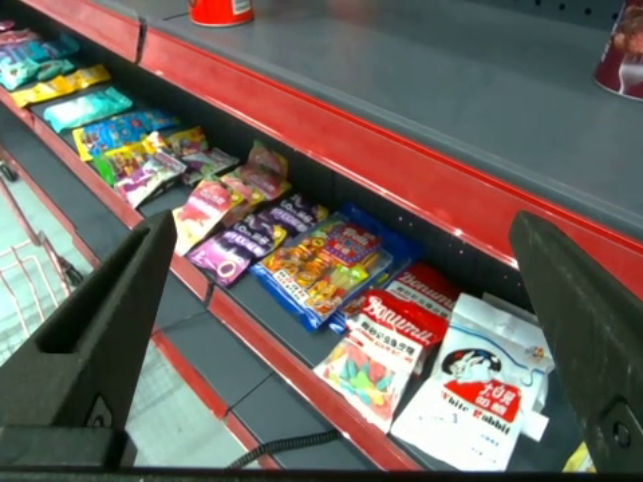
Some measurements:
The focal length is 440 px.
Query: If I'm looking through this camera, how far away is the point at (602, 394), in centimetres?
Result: About 8.8 cm
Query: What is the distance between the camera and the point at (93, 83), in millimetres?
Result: About 1281 mm
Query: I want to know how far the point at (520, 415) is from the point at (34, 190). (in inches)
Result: About 65.4 in
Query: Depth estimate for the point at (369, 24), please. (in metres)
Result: About 0.433 m
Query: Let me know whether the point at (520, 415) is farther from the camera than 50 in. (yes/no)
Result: No
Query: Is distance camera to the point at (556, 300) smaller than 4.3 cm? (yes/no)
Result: No
